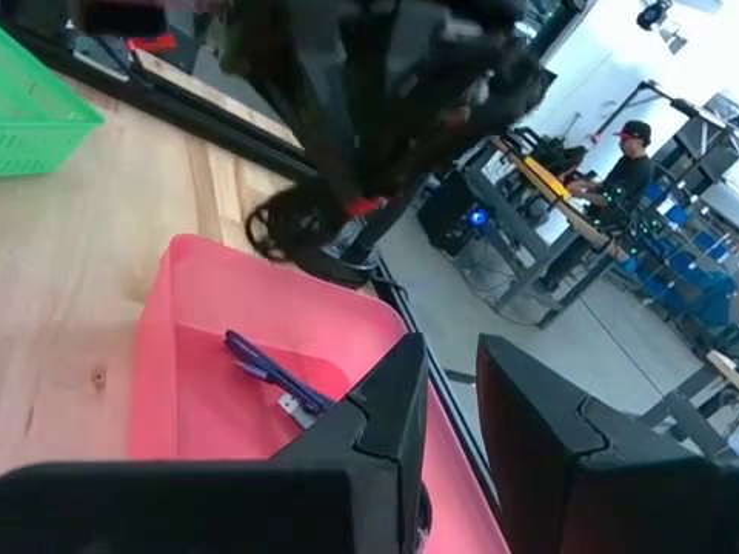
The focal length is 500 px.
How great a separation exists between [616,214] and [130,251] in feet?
10.951

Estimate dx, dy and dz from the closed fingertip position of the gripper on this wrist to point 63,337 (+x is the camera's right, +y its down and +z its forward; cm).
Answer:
(-19.2, 1.6, 18.8)

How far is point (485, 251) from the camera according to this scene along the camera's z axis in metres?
3.684

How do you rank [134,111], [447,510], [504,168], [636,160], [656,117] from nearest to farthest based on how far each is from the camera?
[447,510] < [134,111] < [636,160] < [504,168] < [656,117]

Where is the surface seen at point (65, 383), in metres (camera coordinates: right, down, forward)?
(-0.159, 0.056, 0.275)

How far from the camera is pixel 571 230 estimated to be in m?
3.189

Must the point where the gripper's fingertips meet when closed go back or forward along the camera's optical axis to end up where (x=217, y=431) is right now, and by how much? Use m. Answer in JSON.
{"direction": "forward", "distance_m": 0.203}

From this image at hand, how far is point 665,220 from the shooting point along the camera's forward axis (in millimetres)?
4283

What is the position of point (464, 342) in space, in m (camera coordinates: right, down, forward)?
(0.520, 0.356, 2.699)

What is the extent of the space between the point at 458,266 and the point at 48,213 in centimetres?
331.1

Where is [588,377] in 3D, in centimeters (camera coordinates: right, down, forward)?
(144.4, 66.3, 316.6)

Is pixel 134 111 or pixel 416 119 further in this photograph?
pixel 134 111

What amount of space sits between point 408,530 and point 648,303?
5.088m

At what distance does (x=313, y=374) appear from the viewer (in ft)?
1.317

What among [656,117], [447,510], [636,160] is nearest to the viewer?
[447,510]

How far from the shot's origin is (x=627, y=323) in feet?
13.666

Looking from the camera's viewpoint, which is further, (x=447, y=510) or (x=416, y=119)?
(x=447, y=510)

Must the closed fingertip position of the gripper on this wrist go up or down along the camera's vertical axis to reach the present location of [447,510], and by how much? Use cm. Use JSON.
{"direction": "down", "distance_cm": 15.0}

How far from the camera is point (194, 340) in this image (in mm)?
358

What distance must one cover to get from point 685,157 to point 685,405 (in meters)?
3.035

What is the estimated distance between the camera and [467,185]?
356.1 cm

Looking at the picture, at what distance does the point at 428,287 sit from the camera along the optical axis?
2.991 metres

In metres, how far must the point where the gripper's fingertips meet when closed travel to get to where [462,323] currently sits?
2.833

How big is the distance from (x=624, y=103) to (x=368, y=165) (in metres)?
5.036

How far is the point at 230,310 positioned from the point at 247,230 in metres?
0.150

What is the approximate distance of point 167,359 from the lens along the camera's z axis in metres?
0.250
